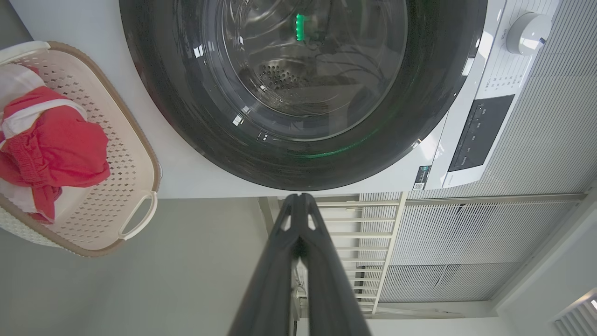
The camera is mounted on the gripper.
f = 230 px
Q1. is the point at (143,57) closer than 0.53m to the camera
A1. yes

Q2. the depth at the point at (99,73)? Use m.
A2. The point at (99,73) sits about 0.358m away.

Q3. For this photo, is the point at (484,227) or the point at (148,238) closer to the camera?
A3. The nearer one is the point at (148,238).

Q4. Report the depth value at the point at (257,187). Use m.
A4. The point at (257,187) sits about 0.508m away.

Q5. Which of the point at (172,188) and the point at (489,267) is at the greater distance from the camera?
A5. the point at (489,267)

